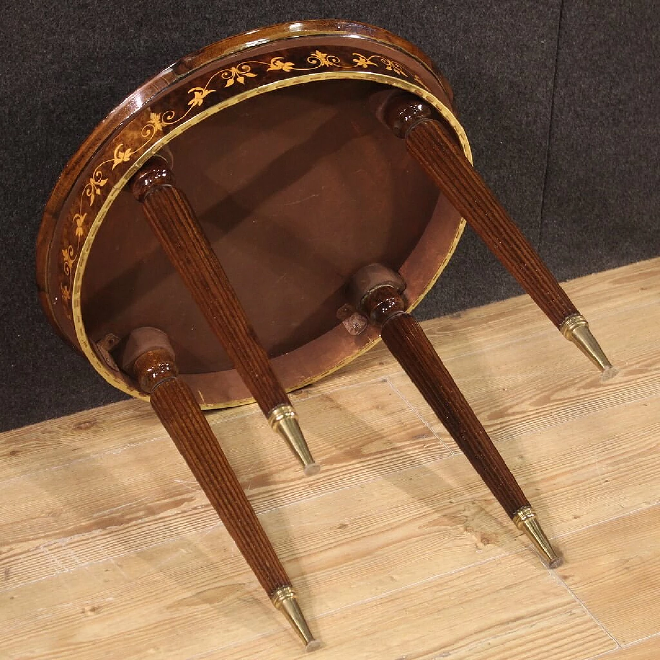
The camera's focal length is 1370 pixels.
Prompt: Depth of the wooden table apron at (183,114) from the viewer, in m? Answer in JSON.
Response: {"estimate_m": 1.61}

Prompt: does the brass foot cap at (293,437) sit further than 0.8 m away from the lens
Answer in JSON.
Response: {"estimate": true}

Prompt: Checking: how far is the fluted table leg at (210,468) from my camera right now, in m? Answer in JSON.
Response: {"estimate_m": 1.71}

Prompt: For this image, determine the depth of the spot at (526,15). Answer in m. Answer in JSON.
Response: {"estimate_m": 2.14}

Prompt: Estimate how far the fluted table leg at (210,468) lies from the brass foot cap at (293,437) in the physical scene. Answer in m. Answer in JSON.
Response: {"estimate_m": 0.19}

Prompt: Checking: how far is the spot at (240,159) from my camera right now, in m? Answer in JSON.
Response: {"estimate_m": 1.80}

Prompt: Let me know the depth of the spot at (356,209). Answer in m. Answer in JSON.
Response: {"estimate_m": 1.93}

